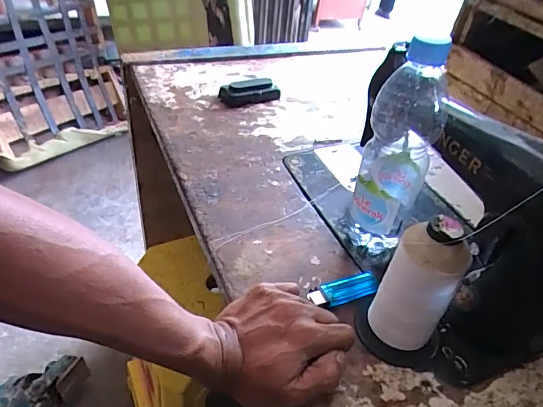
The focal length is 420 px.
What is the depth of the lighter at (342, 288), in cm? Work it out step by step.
Edge pixels: (310, 300), (376, 280)
Real span ~ 7.3 cm
Span in the image = sqrt((376 - 310)**2 + (300 - 280)**2) = 69 px
Depth = focal length * real span / span in the image = 420 * 7.3 / 69 = 44.4 cm
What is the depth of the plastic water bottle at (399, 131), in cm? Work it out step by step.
Edge pixels: (436, 36), (356, 246)
Real span ~ 23.5 cm
Span in the image = sqrt((436 - 356)**2 + (246 - 36)**2) = 225 px
Depth = focal length * real span / span in the image = 420 * 23.5 / 225 = 43.9 cm
